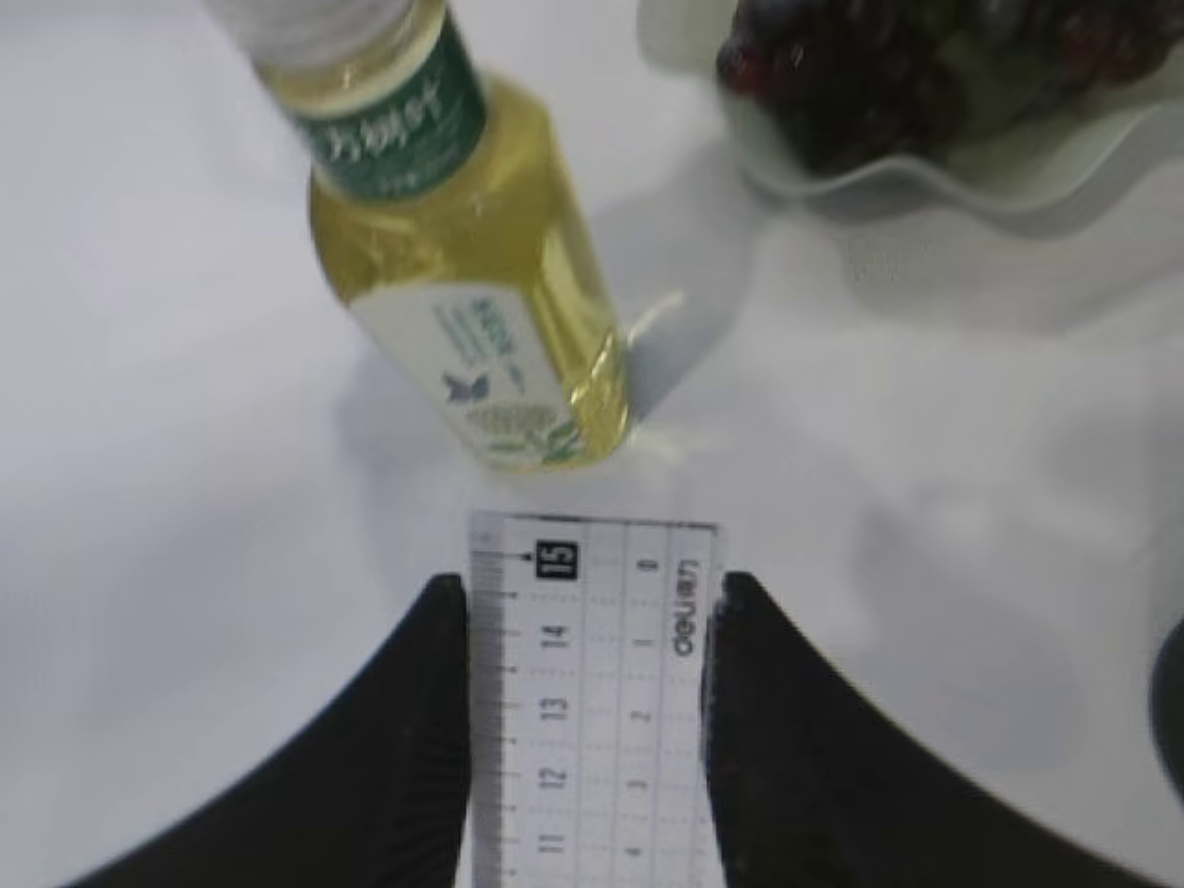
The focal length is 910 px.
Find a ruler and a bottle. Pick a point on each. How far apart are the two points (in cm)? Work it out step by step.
Ruler: at (592, 703), depth ≈ 11.1 cm
Bottle: at (465, 298), depth ≈ 21.7 cm
Offset across the image ≈ 7.0 cm
Depth offset = 21.7 - 11.1 = 10.6 cm
Total distance = √(offset across the image² + depth offset²) = √(7.0² + 10.6²) = 12.7 cm
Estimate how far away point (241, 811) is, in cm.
6.9
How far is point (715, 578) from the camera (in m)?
0.108
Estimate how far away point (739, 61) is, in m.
0.292
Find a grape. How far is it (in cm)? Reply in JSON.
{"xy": [888, 63], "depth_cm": 30.1}
